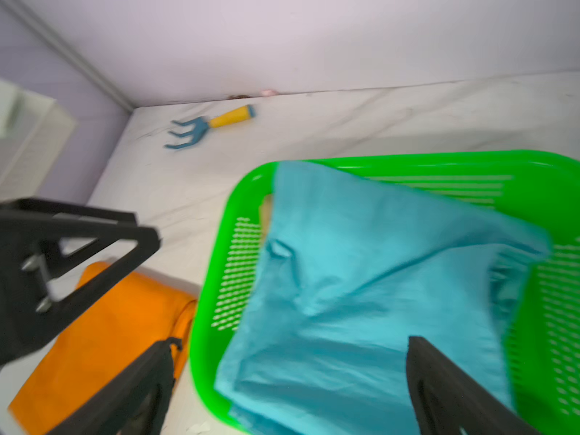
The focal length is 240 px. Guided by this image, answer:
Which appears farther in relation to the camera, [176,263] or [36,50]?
[36,50]

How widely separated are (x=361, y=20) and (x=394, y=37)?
5.4 centimetres

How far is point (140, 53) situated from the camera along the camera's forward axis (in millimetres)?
497

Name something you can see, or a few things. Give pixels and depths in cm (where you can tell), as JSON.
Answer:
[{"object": "orange folded pants", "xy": [104, 331]}, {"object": "yellow handle", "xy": [214, 124], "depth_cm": 52.1}]

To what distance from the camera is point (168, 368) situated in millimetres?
94

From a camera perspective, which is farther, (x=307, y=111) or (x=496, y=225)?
(x=307, y=111)

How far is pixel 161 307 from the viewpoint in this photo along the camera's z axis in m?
0.386

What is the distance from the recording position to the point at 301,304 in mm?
272

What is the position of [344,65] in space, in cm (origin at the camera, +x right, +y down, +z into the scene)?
(9.2, -23.8, 40.9)

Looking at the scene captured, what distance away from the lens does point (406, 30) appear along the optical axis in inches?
13.40

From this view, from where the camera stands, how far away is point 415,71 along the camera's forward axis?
38.8 cm

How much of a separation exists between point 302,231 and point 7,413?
2.027 ft

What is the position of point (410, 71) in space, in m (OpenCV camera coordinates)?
(0.191, -0.217, 0.388)

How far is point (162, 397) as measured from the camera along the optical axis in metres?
0.089

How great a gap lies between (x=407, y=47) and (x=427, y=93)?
74mm

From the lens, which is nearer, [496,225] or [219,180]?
[496,225]

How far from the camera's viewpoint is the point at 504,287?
0.236 metres

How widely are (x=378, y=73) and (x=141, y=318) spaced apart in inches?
21.05
